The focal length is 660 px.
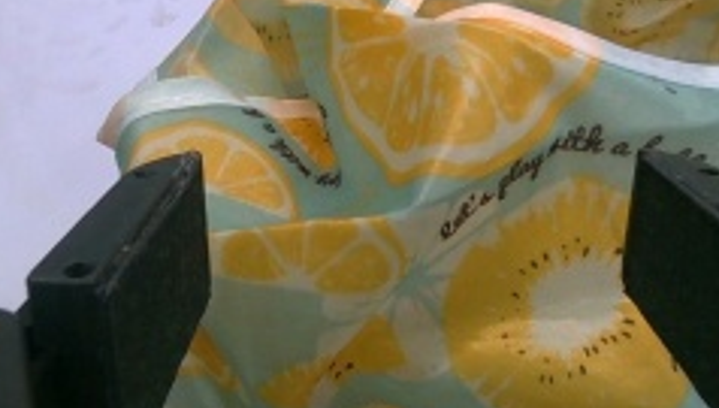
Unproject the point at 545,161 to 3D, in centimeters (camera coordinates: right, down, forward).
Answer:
(3.3, -0.8, 11.5)

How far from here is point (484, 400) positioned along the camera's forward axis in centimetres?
12.2

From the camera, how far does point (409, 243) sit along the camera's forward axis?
11.3cm

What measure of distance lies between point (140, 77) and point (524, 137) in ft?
0.711

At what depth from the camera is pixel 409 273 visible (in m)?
0.115

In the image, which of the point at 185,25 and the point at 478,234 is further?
the point at 185,25

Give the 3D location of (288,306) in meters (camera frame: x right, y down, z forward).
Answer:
(-0.013, 0.019, 0.126)

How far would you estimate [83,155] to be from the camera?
0.835 ft

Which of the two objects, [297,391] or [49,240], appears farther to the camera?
[49,240]

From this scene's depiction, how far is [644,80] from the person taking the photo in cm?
10.0

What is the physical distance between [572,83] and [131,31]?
0.259 m

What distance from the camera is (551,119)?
0.107 meters

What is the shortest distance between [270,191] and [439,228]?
0.045 meters

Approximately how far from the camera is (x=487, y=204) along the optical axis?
11.4cm

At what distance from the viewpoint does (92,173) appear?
248mm

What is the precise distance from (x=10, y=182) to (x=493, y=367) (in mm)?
204

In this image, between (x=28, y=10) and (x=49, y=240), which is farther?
(x=28, y=10)

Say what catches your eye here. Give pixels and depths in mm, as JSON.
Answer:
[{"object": "bag", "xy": [496, 191], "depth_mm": 114}]
